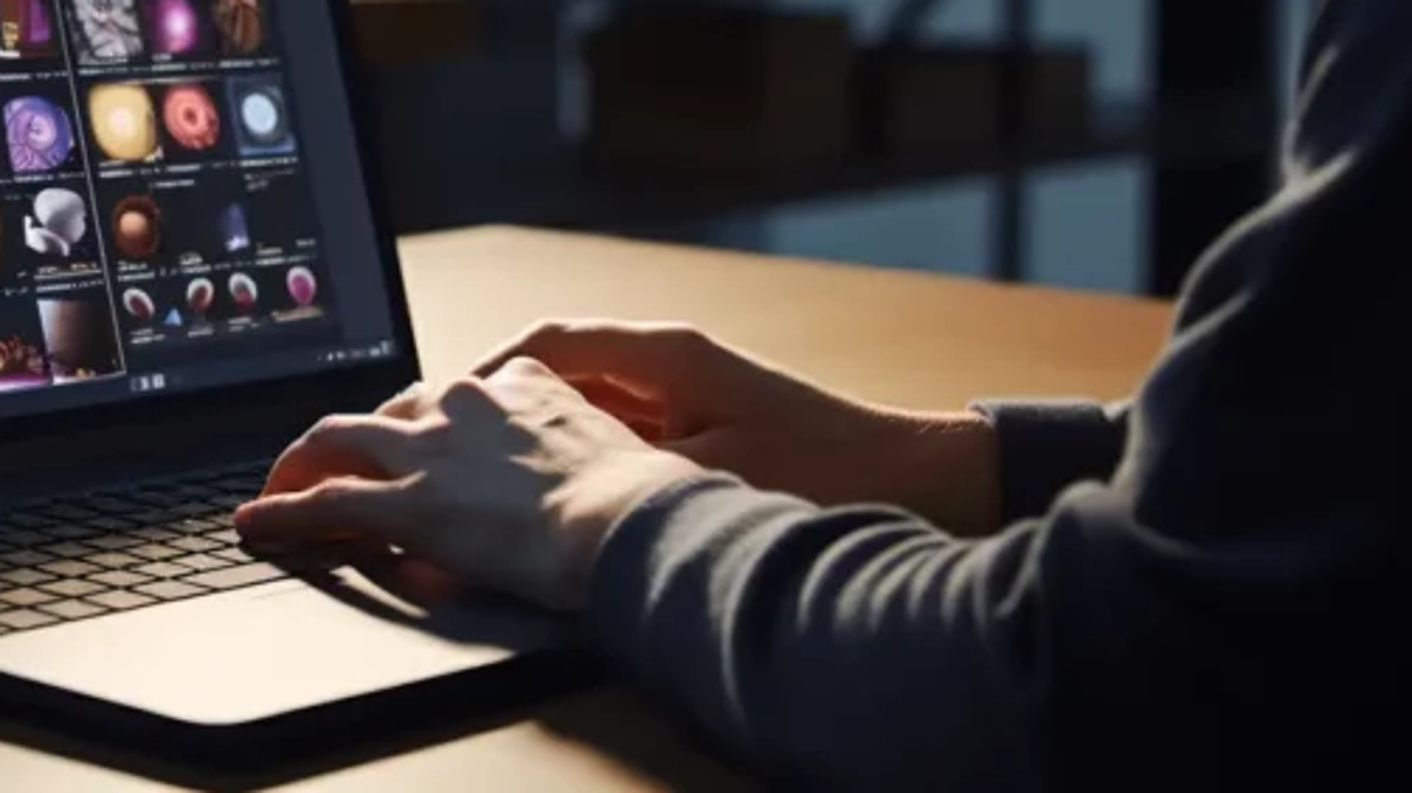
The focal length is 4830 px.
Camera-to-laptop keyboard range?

1.85 meters

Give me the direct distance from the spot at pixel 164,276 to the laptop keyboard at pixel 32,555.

0.23 meters

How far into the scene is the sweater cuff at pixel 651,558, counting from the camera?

1.70 meters

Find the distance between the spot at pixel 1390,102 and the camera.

1.49 meters

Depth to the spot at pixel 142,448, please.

2.03 meters

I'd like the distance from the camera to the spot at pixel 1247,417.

1.51 meters

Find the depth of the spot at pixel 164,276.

2.04 meters

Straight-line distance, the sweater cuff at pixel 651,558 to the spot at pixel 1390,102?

0.33 meters

